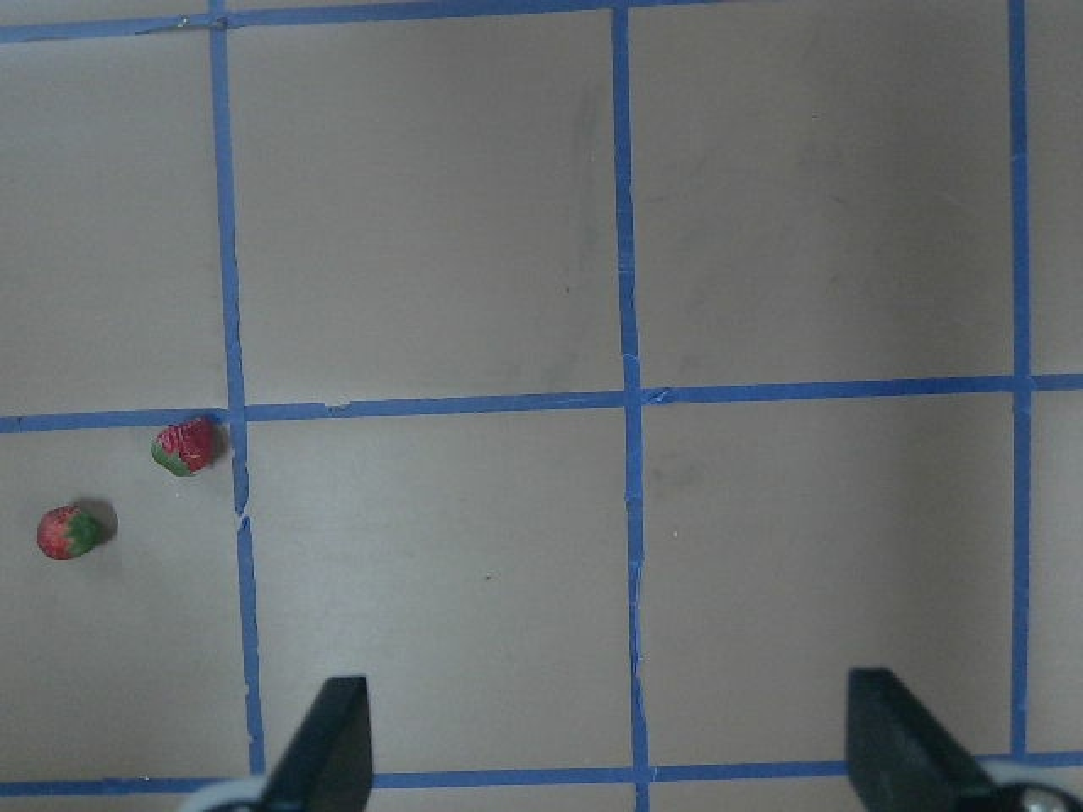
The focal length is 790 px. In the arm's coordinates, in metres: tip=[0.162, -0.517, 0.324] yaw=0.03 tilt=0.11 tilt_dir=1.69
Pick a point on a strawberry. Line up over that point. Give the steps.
Strawberry: pixel (70, 532)
Going straight down, the gripper lands at: (575, 503)
Error right in the picture ~ -0.300 m
Error up in the picture ~ -0.007 m
Picture right, in the arm's axes = (cos(yaw), sin(yaw)) = (cos(0.03), sin(0.03)) = (1.000, 0.030)
Picture up, in the arm's axes = (-sin(yaw), cos(yaw)) = (-0.030, 1.000)
Move = error right * picture right + error up * picture up = -0.300 * (1.000, 0.030) + (-0.007) * (-0.030, 1.000) = (-0.300, -0.016) m
Goal = tip + move = (0.162, -0.517) + (-0.300, -0.016) = (-0.138, -0.533) m
Distance to move = sqrt((-0.300)**2 + (-0.016)**2) = 0.300 m
Lined up before moving (within 0.02 m)? 0.300 >= 0.02, so no
